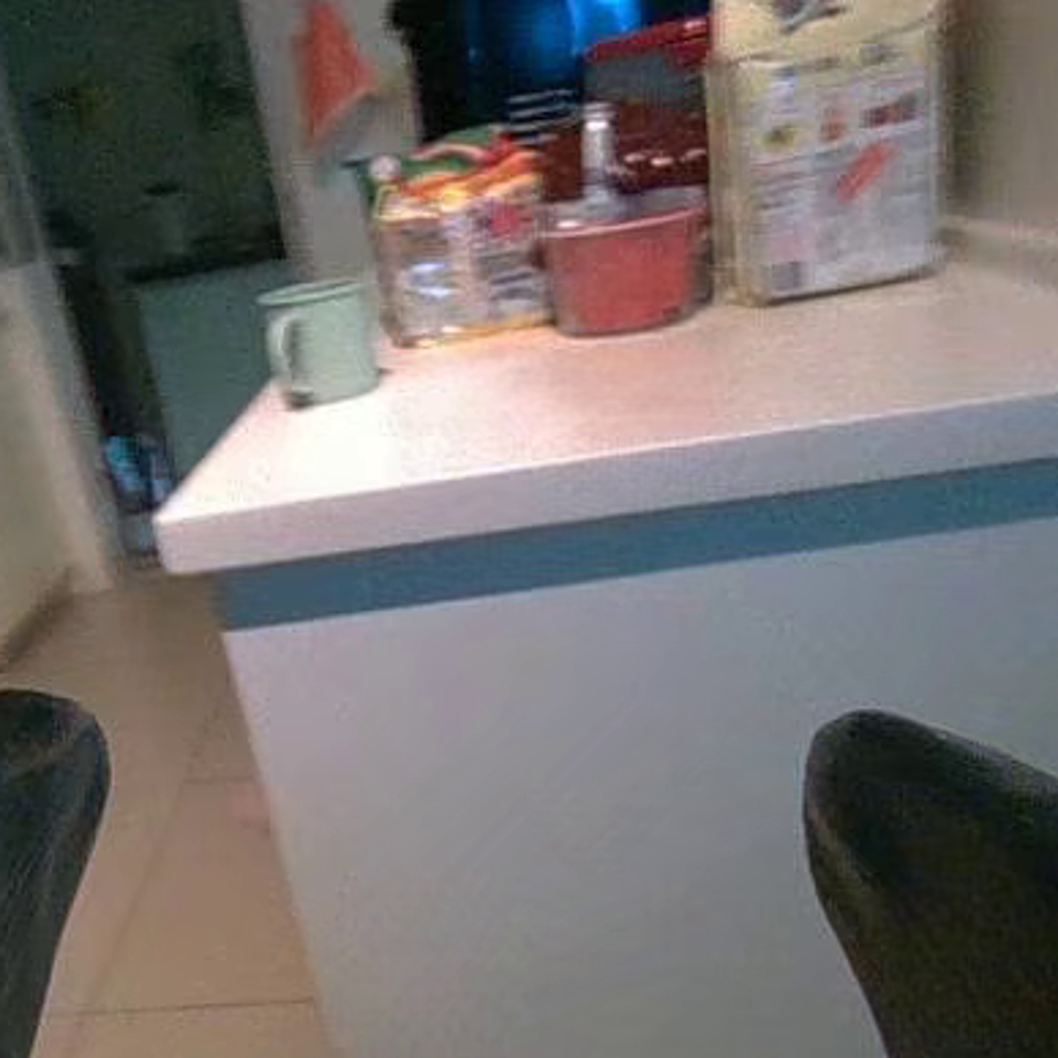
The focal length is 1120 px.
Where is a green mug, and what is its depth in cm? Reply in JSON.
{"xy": [317, 320], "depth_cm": 74.8}
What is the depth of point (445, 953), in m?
0.684
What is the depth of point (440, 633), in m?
0.592
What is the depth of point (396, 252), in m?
0.887
